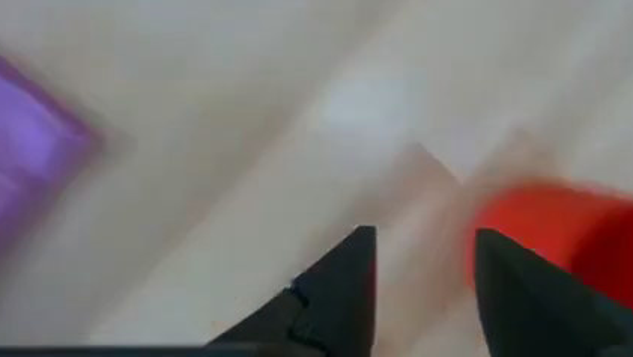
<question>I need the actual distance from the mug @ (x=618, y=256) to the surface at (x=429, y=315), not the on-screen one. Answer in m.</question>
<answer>0.108 metres.</answer>
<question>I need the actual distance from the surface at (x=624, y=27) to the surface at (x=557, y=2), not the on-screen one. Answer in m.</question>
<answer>0.049 metres.</answer>
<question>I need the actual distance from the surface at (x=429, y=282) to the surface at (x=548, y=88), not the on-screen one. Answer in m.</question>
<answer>0.132 metres.</answer>
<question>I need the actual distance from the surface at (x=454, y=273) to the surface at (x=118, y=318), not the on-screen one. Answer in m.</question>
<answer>0.177 metres.</answer>
